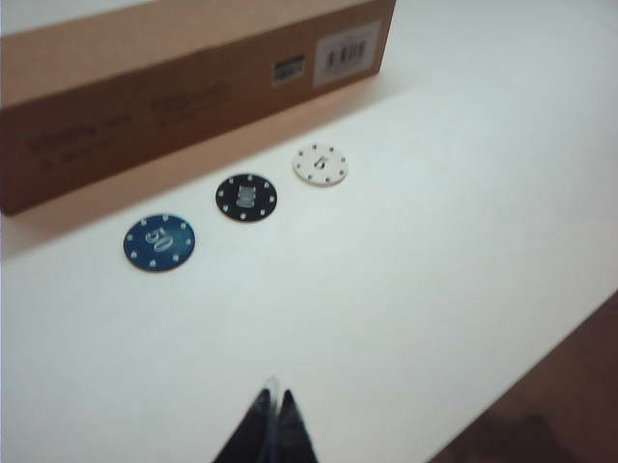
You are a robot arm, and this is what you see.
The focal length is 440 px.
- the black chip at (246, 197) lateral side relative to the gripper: left
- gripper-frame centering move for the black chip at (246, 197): 0.038 m to the left and 0.037 m down
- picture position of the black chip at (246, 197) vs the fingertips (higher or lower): higher
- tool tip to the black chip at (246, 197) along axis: 0.193 m
